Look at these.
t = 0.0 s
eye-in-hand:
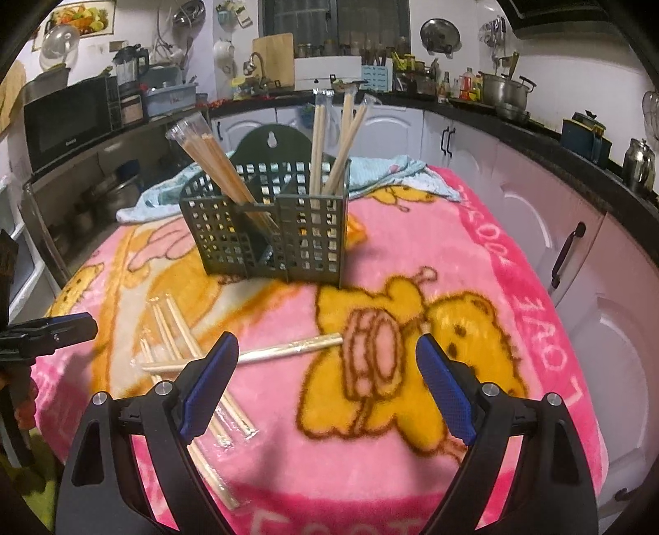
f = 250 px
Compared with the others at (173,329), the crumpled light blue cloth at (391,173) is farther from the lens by 0.27 m.
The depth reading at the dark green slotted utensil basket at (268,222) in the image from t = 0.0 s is 0.24 m.
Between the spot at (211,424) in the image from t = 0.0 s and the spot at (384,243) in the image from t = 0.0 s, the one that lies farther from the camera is the spot at (384,243) in the image from t = 0.0 s.
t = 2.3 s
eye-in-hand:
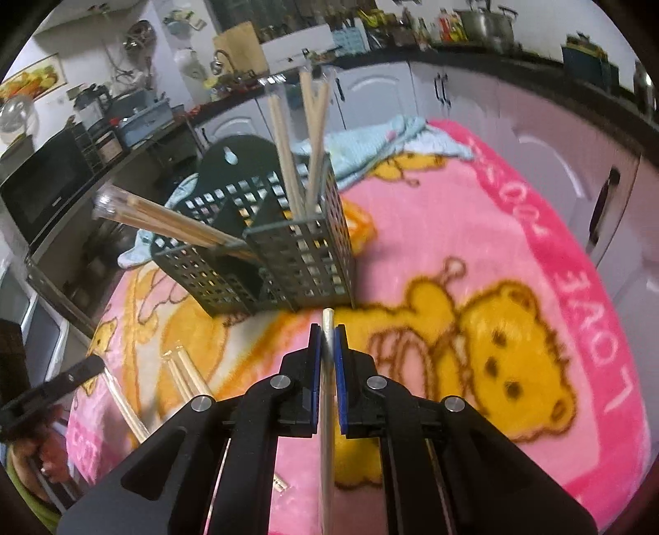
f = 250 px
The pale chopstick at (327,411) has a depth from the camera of 0.11 m.
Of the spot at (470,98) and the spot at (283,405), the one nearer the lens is the spot at (283,405).
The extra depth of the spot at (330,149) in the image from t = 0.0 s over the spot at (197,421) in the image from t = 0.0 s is 0.18 m.
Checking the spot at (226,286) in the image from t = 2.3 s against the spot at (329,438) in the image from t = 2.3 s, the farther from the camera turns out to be the spot at (226,286) in the image from t = 2.3 s.
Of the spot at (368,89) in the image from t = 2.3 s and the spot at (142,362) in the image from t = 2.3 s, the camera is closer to the spot at (142,362) in the image from t = 2.3 s.
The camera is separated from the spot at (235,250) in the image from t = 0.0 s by 0.27 m.
